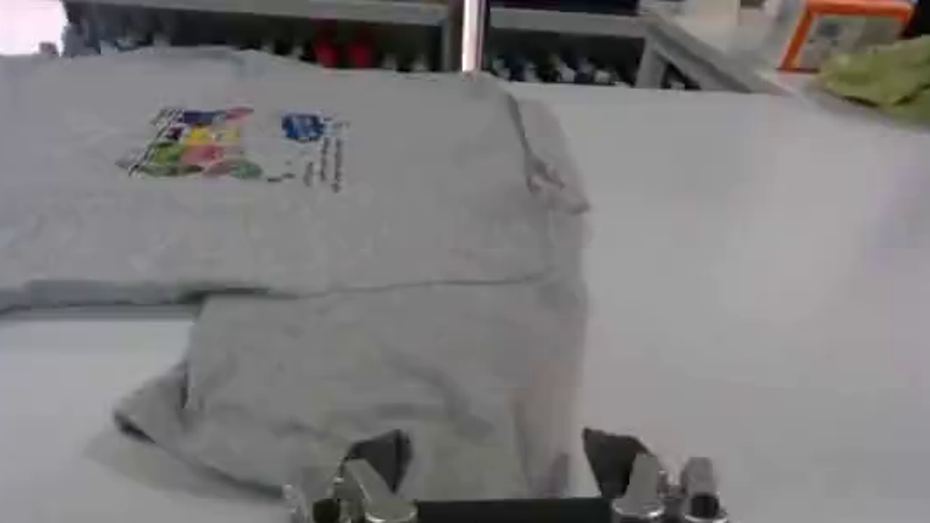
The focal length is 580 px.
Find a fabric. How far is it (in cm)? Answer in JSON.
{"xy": [438, 364], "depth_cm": 27.0}
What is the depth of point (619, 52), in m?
1.475
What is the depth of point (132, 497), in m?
0.204
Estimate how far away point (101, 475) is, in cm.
21.0
